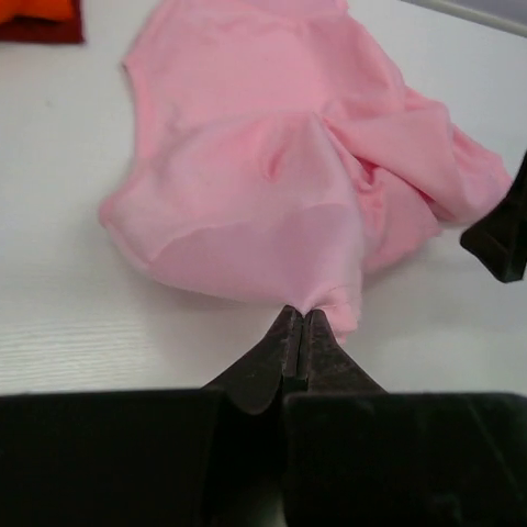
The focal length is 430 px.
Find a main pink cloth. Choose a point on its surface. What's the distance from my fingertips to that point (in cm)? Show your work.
Where the fingertips would meet: pixel (307, 316), depth ≈ 14.9 cm
Main pink cloth: pixel (293, 170), depth ≈ 41.3 cm
Forward = object depth − fingertip depth = 41.3 − 14.9 = 26.4 cm
Right of the fingertips ≈ -2.4 cm
Down from the fingertips ≈ -11.1 cm
Distance = √(forward² + right² + down²) = √(26.4² + (-2.4)² + (-11.1)²) = 28.7 cm
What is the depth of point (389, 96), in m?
0.471
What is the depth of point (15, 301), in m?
0.314
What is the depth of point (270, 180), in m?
0.398
